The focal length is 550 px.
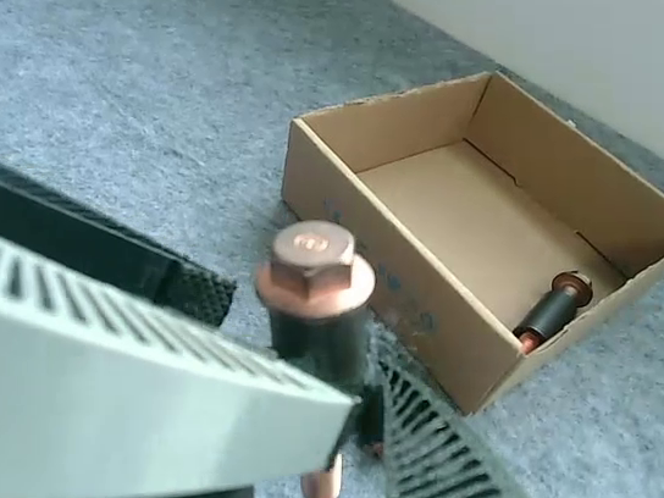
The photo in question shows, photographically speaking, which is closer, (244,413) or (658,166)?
(244,413)

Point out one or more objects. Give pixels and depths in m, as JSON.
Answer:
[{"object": "box floor", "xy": [474, 210], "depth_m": 0.323}, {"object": "copper bolt", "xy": [311, 265], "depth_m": 0.089}, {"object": "black sleeve", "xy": [316, 359], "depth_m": 0.099}]

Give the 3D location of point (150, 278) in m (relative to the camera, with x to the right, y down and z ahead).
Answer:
(-0.039, 0.006, 0.119)

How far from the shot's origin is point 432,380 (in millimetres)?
239

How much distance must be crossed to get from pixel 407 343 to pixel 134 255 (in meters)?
0.155

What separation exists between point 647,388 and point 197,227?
0.231 m

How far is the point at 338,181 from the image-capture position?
0.817 feet

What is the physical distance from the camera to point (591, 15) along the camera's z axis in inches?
16.06

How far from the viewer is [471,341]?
211 mm

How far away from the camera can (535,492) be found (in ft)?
0.693

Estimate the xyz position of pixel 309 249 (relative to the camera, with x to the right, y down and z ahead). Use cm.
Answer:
(-0.4, 0.0, 9.1)

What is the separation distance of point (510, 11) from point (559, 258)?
0.243 m

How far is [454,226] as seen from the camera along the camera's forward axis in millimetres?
310

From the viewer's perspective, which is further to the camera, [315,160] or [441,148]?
[441,148]

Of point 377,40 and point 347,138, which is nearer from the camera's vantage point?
point 347,138

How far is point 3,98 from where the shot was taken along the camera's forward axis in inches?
12.60

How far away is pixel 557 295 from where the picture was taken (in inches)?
10.42

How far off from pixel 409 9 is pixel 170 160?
310 mm
